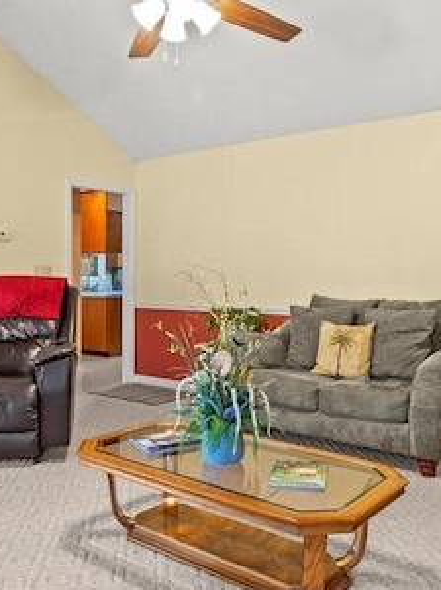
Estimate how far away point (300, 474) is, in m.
2.18
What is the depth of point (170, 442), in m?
2.53
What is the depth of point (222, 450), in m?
2.29
